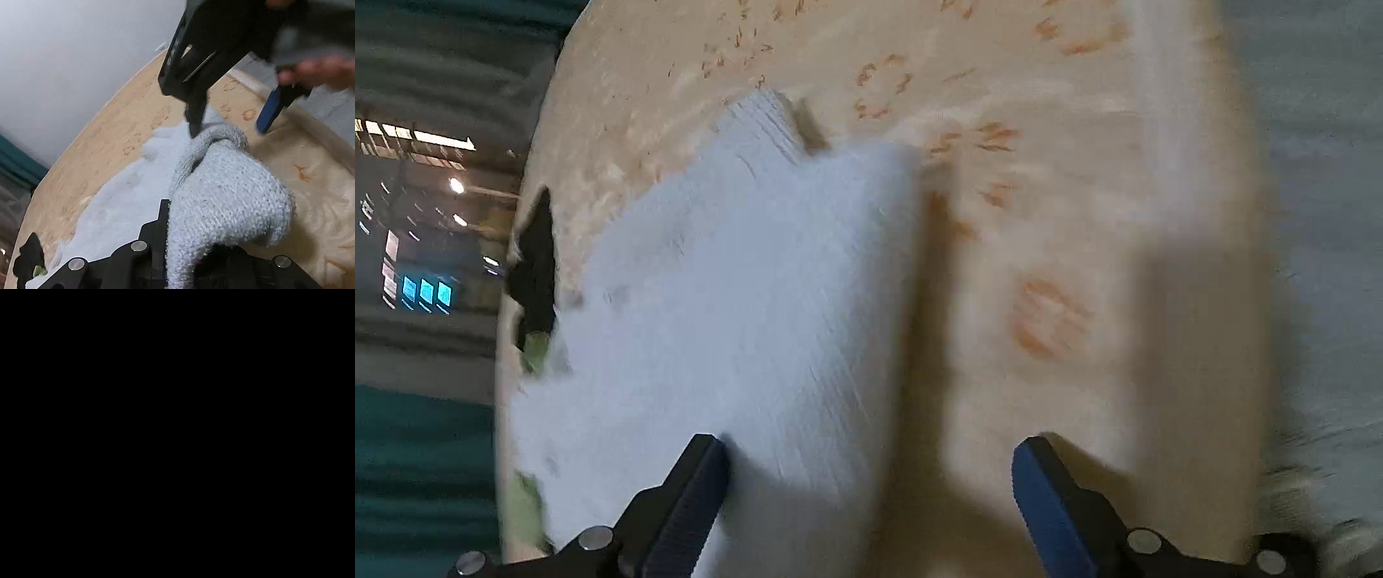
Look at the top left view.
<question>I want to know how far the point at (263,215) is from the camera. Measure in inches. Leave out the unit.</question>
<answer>2.8</answer>
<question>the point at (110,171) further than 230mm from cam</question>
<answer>yes</answer>
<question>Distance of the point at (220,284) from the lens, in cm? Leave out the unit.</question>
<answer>6.8</answer>
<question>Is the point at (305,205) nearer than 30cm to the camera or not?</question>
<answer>yes</answer>
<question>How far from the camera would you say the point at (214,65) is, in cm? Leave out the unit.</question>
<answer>16.1</answer>
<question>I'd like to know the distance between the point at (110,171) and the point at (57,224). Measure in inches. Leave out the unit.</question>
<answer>8.0</answer>
